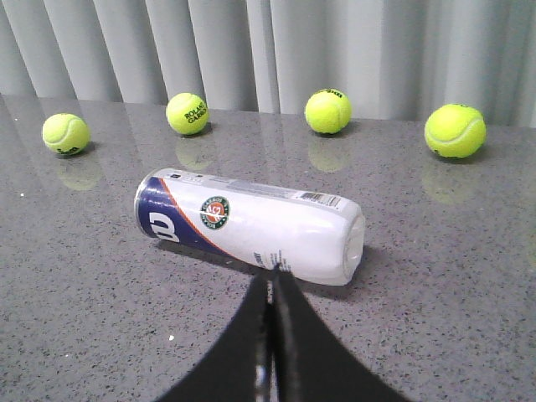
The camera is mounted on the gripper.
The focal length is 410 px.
The can @ 261,225 is approximately 6.8 centimeters in width.
In real life, the can @ 261,225 is about 21.2 centimeters long.
Between the ball @ 455,129 and the can @ 261,225, the distance is 29.0 centimeters.
